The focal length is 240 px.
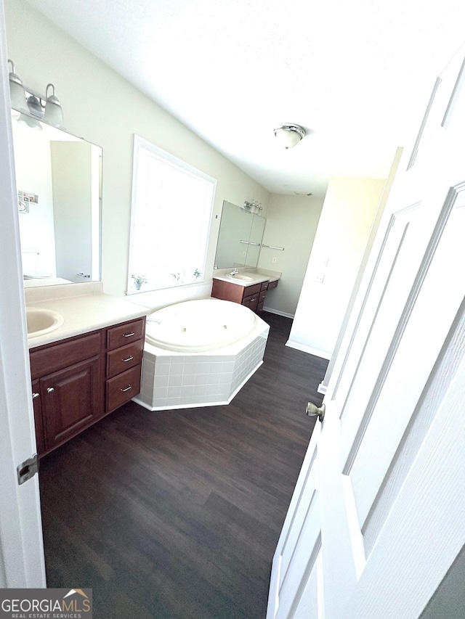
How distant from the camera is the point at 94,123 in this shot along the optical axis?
1665 mm

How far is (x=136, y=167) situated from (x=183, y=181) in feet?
2.66

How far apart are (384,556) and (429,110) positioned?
984 mm

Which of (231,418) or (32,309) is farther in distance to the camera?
(231,418)

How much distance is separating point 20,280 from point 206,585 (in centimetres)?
146

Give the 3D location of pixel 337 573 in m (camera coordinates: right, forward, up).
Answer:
(0.21, 0.47, -0.52)

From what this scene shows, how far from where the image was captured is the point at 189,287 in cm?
321

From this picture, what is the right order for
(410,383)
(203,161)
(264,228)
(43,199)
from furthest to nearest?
(264,228) → (203,161) → (43,199) → (410,383)

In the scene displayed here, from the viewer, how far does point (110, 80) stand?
1.67 metres

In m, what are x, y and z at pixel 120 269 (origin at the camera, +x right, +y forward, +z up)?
(-1.02, 2.17, 0.36)

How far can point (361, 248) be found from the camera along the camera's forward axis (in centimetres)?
302

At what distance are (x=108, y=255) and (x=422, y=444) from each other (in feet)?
7.32

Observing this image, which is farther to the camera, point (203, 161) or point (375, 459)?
point (203, 161)

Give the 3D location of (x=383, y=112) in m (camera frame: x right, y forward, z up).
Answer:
(0.98, 1.54, 1.28)

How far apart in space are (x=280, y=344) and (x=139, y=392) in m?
2.30

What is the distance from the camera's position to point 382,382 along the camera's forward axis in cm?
52

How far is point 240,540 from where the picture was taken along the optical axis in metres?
1.24

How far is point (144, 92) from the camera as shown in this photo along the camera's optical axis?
1.87 m

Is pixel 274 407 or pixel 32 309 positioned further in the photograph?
pixel 274 407

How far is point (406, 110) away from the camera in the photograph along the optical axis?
1475 mm

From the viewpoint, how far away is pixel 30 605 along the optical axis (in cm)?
68

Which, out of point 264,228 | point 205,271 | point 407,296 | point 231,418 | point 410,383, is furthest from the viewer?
point 264,228

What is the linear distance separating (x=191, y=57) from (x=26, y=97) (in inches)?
37.5
